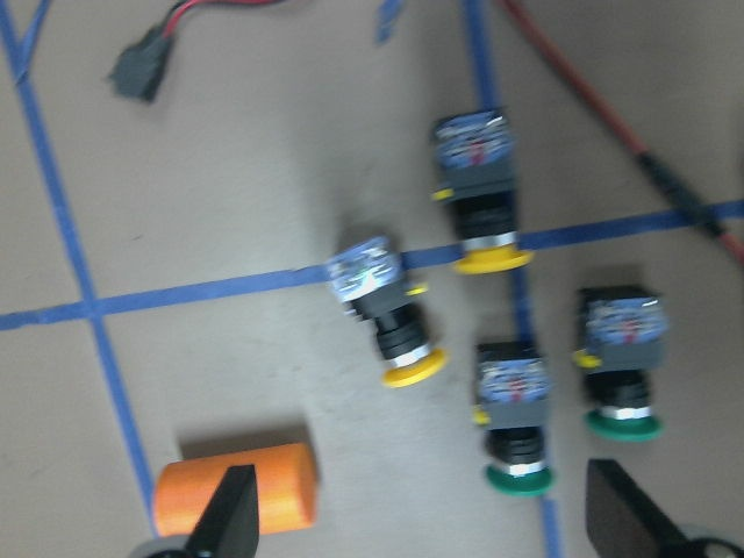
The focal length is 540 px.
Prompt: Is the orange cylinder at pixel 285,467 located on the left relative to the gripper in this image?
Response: Yes

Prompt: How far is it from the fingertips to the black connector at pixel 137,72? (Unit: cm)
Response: About 23.3 centimeters

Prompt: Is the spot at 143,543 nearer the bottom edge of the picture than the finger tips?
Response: Yes

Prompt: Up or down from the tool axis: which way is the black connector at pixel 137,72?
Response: Up

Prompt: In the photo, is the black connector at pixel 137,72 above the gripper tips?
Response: Yes

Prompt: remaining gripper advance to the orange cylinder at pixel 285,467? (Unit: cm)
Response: About 12.3 centimeters

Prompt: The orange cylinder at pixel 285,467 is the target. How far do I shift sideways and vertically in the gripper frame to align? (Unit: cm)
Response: Left by 6.2 centimeters, then down by 5.7 centimeters

